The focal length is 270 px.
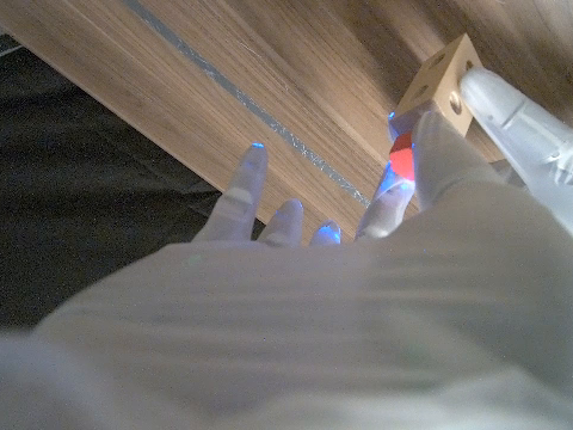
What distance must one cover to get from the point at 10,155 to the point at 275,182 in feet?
1.345

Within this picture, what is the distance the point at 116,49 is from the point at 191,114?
0.390 ft

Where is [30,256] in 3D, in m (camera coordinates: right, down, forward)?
(-0.375, 0.058, 0.463)

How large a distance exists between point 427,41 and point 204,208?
0.477 metres

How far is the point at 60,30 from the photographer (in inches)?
18.33

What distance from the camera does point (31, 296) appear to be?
447 millimetres

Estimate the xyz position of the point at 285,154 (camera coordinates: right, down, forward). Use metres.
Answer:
(0.002, -0.087, 0.426)

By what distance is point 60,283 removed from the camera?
46.3cm

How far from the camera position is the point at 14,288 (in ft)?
1.457

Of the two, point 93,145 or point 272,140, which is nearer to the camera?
point 272,140

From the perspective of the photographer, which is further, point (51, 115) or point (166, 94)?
point (51, 115)

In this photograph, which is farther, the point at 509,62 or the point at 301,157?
the point at 301,157

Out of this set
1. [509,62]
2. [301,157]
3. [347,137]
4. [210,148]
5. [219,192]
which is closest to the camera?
[509,62]

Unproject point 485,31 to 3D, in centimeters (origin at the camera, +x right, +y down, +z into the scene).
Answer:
(16.7, -14.3, 20.6)

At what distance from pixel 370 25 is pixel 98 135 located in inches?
20.35

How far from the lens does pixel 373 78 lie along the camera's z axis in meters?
0.279

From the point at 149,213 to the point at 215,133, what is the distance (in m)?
0.196

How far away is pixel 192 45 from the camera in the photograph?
36.5cm

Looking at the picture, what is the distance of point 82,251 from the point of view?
487mm

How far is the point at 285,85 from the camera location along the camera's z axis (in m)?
0.337

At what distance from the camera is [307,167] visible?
1.385 ft

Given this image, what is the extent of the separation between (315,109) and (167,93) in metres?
0.250

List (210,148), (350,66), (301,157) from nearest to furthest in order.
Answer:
(350,66), (301,157), (210,148)
